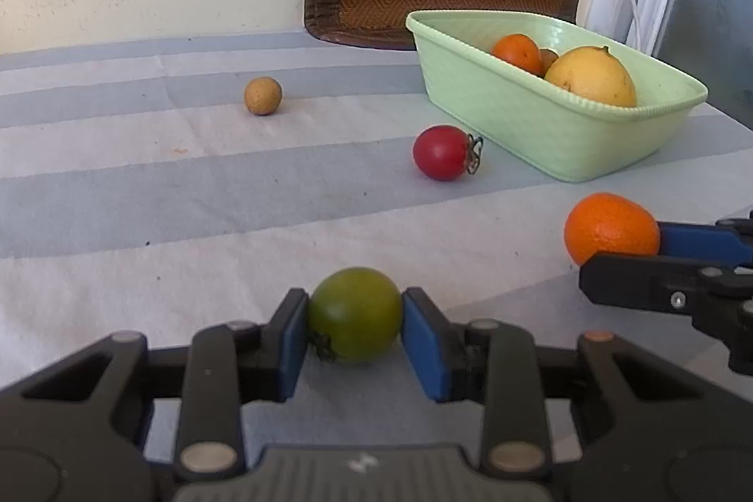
The width across the red tomato @ (445, 151) works out to 3.5 centimetres.
From the camera's viewpoint, the closer of the yellow fruit @ (588, 72) and the green fruit @ (355, 313) is the green fruit.
